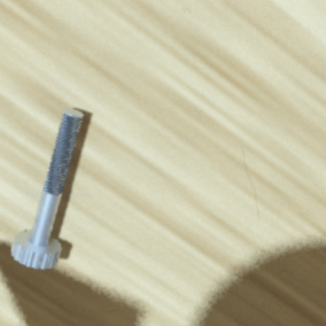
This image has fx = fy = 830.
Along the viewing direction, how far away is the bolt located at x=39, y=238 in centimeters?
Close to 20 cm.
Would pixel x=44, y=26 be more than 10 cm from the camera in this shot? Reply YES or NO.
YES
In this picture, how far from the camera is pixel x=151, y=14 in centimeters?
The camera is 19 cm from pixel x=151, y=14.
